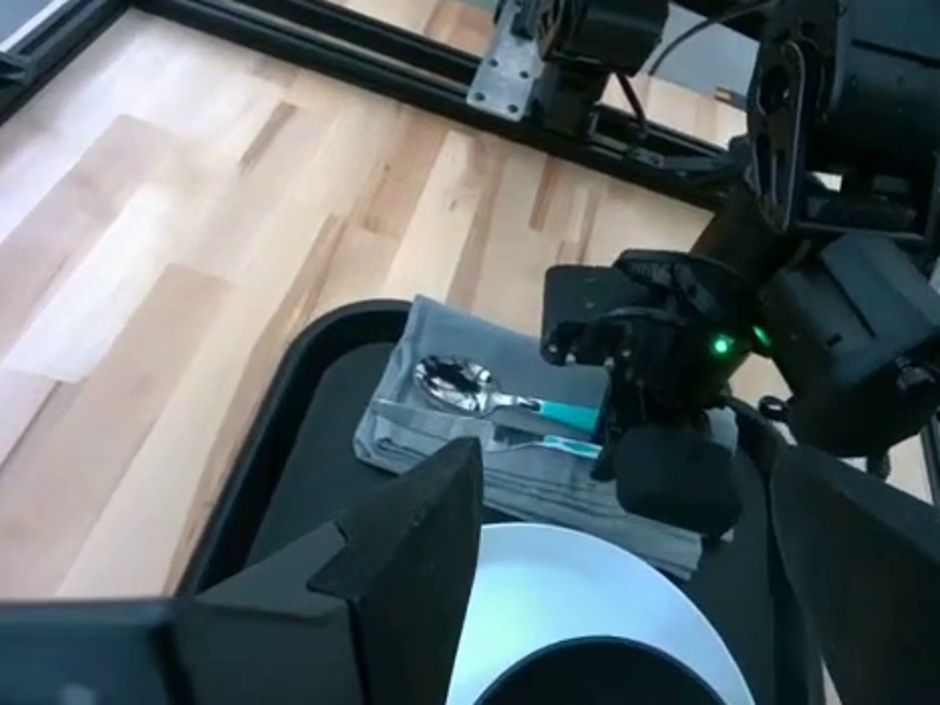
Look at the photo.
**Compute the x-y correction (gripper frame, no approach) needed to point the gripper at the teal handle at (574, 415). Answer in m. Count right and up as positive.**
[-0.008, -0.134]

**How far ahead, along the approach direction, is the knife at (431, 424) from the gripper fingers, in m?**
0.267

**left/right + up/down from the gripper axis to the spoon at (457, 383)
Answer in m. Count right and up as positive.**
[-0.083, -0.107]

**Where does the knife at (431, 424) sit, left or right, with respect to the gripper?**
left

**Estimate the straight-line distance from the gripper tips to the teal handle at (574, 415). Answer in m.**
0.329

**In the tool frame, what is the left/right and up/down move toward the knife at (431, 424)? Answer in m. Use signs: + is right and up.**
[-0.096, -0.124]

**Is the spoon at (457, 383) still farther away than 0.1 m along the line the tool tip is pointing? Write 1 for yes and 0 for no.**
1

